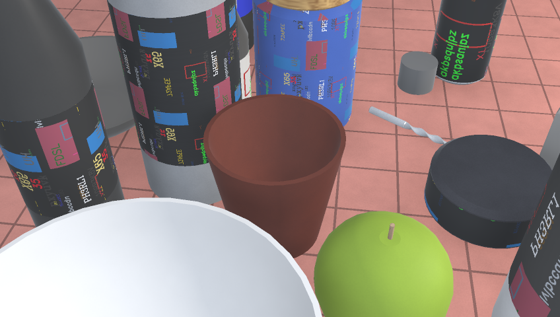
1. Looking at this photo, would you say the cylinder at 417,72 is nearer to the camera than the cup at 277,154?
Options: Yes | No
No
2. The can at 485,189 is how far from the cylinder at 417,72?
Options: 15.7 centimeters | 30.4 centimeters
15.7 centimeters
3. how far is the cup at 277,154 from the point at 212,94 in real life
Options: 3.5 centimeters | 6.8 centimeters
6.8 centimeters
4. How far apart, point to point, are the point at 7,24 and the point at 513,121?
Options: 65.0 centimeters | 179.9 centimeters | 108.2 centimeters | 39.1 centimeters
39.1 centimeters
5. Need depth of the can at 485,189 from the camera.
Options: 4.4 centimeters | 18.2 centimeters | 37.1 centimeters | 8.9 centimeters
37.1 centimeters
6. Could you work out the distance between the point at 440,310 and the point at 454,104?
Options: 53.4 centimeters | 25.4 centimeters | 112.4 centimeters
25.4 centimeters
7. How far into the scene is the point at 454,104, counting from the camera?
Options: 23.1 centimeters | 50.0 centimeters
50.0 centimeters
